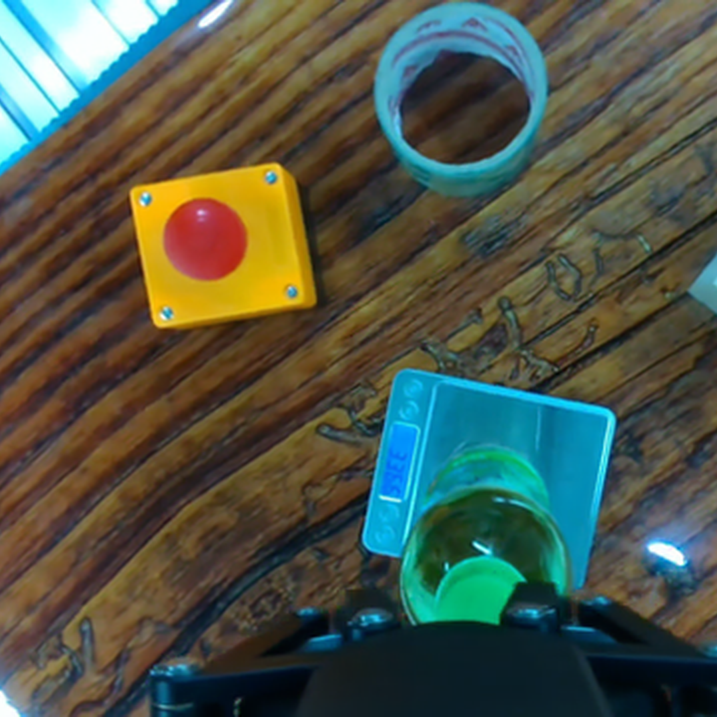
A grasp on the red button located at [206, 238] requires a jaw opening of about 4 centimetres.
